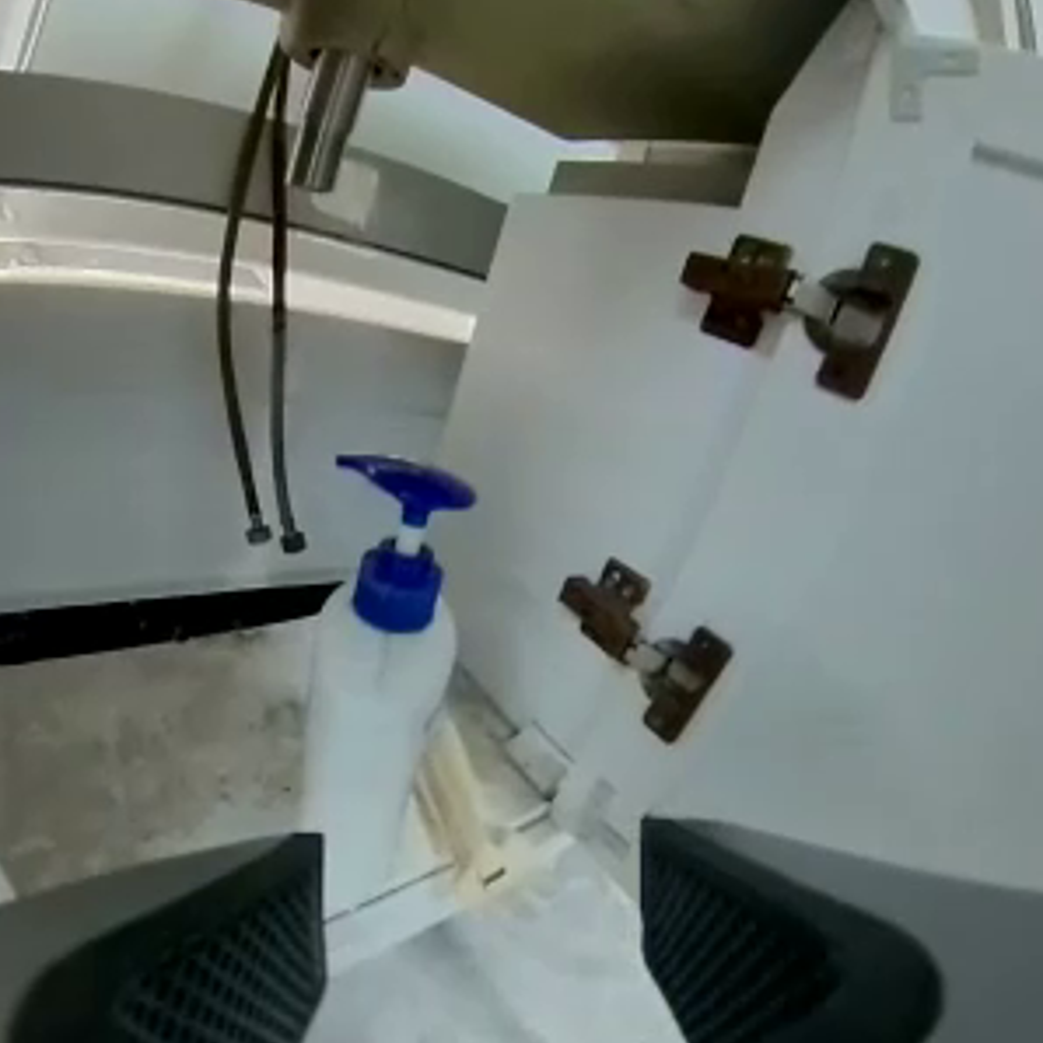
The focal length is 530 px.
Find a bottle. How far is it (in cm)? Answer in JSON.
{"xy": [386, 645], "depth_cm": 17.3}
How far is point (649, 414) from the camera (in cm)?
26.1
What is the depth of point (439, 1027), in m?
0.34
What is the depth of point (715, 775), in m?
0.23
